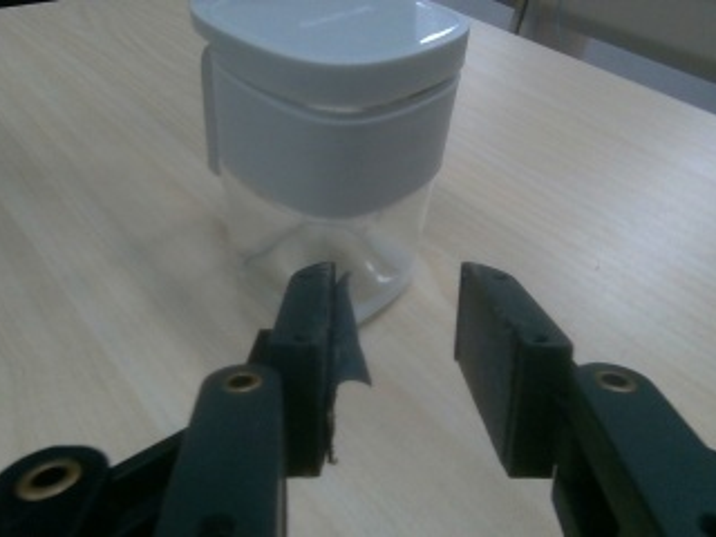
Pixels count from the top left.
Prompt: Please report the distance between the lens and the surface at [184, 215]. Answer in a sentence.
Response: The estimated depth of the surface at [184, 215] from the camera is 25.5 centimeters.

Prompt: distance camera the jar @ [327, 168]
Answer in a sentence.
Response: Measured from the camera, the jar @ [327, 168] is 14.6 centimeters away.

Prompt: Camera distance of the surface at [34, 231]? Answer in a sentence.
Response: From the viewpoint of this photo, the surface at [34, 231] is 23.5 centimeters away.

Prompt: Depth reading at the surface at [410, 95]? Answer in a sentence.
Response: The z-distance from the camera to the surface at [410, 95] is 14.4 centimeters.

Prompt: how far between the surface at [410, 95] and the jar @ [327, 168]
Answer in a sentence.
Response: Taking depth into account, the surface at [410, 95] and the jar @ [327, 168] are 3.3 centimeters apart.

Prompt: Is the surface at [168, 294] at a shallower depth than the surface at [151, 372]? Yes or no?
Response: No

